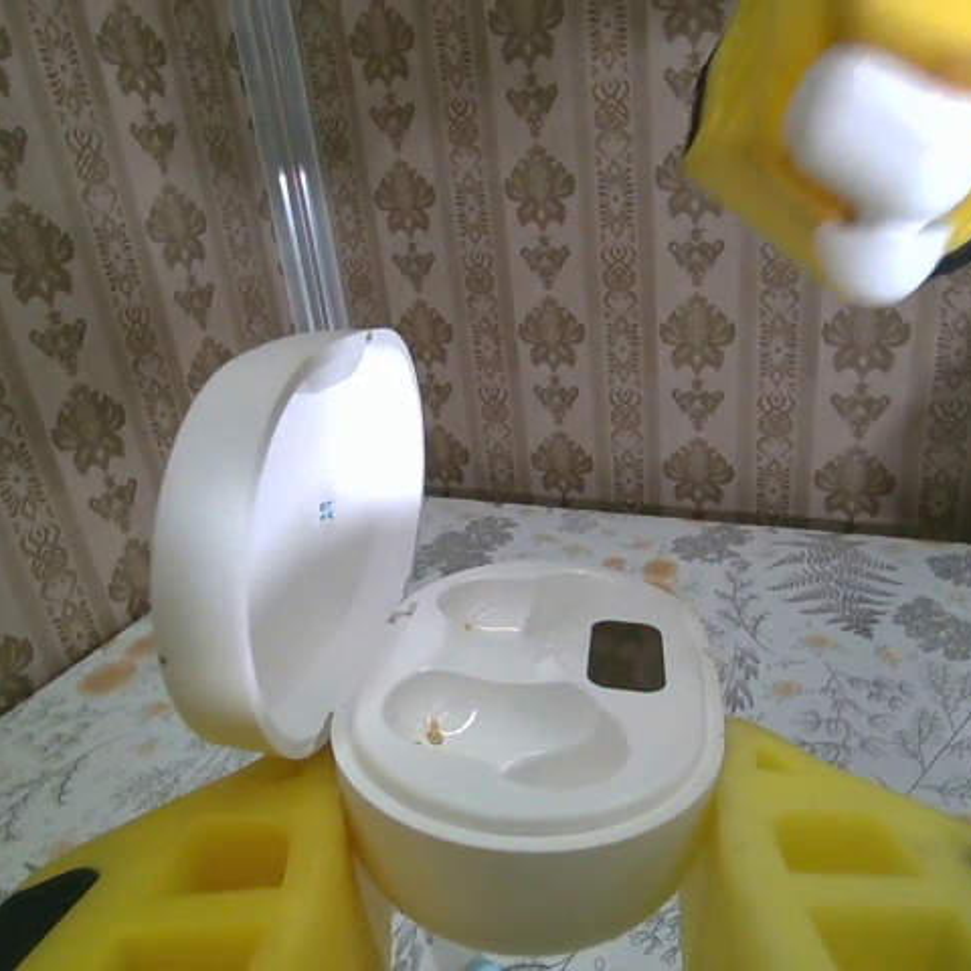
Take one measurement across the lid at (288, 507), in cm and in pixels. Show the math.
Actual span ≈ 3.8 cm
Edges: (254, 750), (313, 335)
Apparent span = √((313 − 254)² + (750 − 335)²) = 419 px
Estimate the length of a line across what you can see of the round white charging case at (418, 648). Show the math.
Actual span ≈ 5.9 cm
Edges: (182, 427), (674, 887)
Apparent span = √((674 − 182)² + (887 − 427)²) = 674 px
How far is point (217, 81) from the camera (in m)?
0.711
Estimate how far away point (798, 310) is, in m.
0.665
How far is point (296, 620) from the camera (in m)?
0.082
